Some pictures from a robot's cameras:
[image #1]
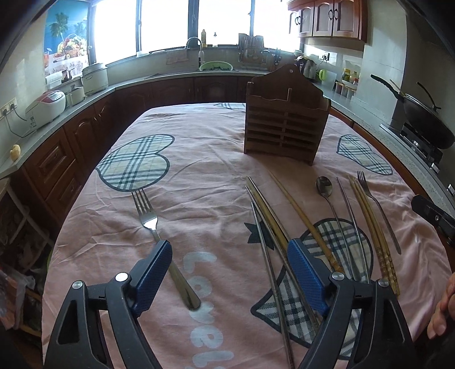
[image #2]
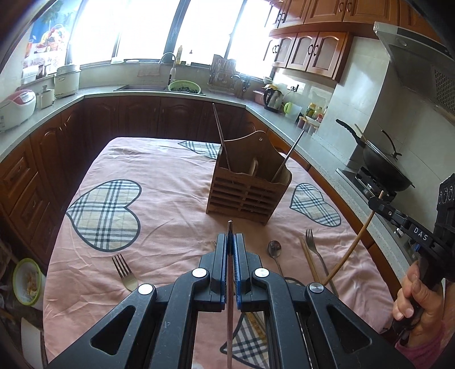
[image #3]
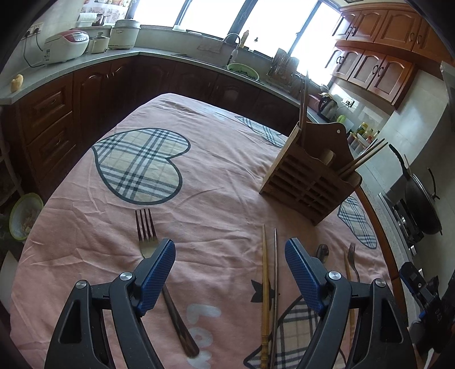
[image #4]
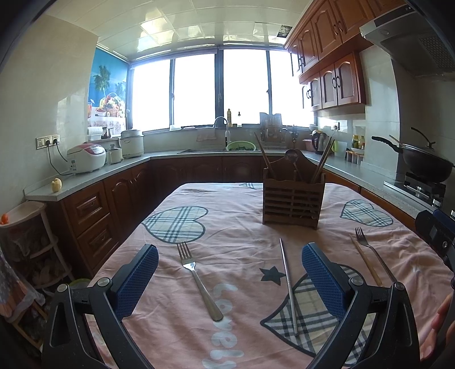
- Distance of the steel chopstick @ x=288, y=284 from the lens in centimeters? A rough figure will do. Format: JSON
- {"value_cm": 26}
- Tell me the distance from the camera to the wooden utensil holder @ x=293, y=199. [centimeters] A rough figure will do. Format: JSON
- {"value_cm": 41}
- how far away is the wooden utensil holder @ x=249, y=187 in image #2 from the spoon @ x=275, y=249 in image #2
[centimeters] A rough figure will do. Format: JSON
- {"value_cm": 15}
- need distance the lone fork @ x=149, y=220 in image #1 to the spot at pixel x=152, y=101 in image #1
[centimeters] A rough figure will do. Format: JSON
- {"value_cm": 146}
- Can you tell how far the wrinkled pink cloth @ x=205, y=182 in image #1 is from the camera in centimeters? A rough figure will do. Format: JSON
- {"value_cm": 30}
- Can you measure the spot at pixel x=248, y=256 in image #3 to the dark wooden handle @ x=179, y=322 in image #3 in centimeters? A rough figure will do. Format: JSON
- {"value_cm": 13}
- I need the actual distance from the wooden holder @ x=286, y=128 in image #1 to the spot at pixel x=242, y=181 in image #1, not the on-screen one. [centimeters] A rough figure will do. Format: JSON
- {"value_cm": 14}
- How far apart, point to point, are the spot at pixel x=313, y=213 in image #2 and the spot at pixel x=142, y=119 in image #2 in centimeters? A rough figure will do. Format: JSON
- {"value_cm": 144}
